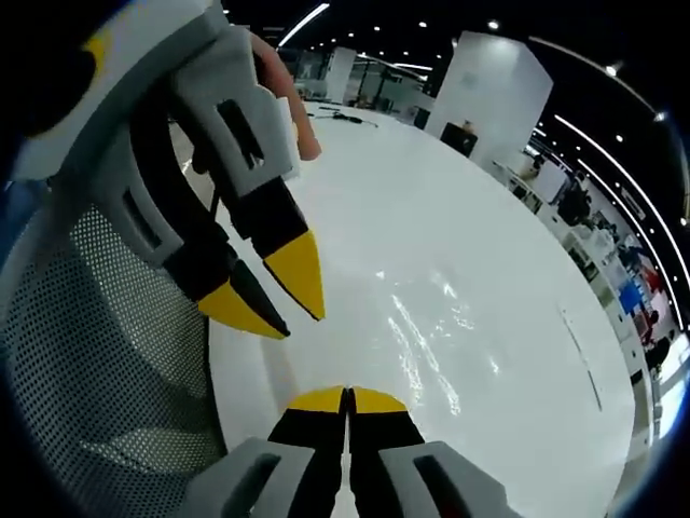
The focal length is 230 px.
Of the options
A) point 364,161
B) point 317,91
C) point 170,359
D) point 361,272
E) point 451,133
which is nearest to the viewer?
point 170,359

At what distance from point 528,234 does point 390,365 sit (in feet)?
2.240

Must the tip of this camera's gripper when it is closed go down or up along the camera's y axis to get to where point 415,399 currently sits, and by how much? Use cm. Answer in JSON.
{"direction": "down", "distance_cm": 5.6}

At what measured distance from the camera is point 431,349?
0.681 ft

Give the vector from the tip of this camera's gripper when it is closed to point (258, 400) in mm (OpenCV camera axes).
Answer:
(-77, 41, 14)

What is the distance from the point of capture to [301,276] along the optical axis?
0.317 feet

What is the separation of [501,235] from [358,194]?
367 millimetres

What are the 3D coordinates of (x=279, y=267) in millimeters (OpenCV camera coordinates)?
(-28, -2, 92)

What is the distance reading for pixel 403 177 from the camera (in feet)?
1.625

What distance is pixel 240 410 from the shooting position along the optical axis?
13.2 centimetres

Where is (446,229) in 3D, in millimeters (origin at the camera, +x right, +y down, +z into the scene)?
(181, -78, 377)

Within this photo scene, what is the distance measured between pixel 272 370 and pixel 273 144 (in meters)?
0.157

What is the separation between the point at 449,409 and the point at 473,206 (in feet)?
1.701

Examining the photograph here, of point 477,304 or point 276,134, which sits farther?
point 477,304

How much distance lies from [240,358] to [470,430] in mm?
218

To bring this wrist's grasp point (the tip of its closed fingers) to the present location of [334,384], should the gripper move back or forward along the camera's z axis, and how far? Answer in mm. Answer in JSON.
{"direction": "forward", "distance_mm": 38}

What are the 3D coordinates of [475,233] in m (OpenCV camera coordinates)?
(0.264, -0.079, 0.405)

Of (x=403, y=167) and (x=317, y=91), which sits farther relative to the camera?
(x=317, y=91)

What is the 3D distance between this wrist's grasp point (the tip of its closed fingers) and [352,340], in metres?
0.069

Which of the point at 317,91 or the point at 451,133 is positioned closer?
the point at 451,133

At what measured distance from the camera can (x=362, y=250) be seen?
0.913 feet

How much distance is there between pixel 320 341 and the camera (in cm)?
18.8

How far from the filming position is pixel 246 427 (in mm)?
124

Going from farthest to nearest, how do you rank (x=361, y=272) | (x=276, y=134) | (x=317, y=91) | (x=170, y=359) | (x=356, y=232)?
1. (x=317, y=91)
2. (x=356, y=232)
3. (x=361, y=272)
4. (x=170, y=359)
5. (x=276, y=134)

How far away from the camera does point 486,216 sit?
0.502 metres

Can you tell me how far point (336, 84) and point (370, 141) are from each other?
4.964 metres

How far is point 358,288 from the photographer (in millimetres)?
238
